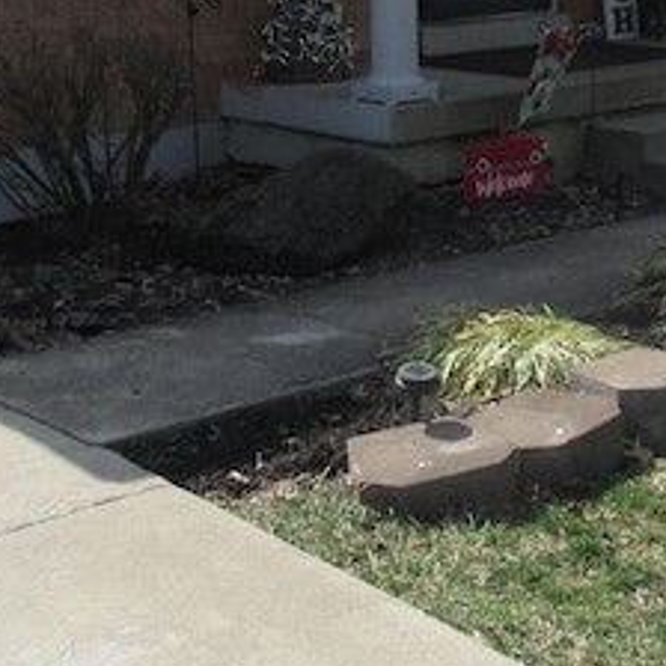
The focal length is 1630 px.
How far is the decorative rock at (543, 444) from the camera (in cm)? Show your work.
Endpoints: (474, 423), (623, 423)
Actual size ≈ 38.0 cm
Apparent size = 623 - 474 = 149 px
Depth = focal length · actual size / apparent size = 1630 · 38.0 / 149 = 415.7 cm
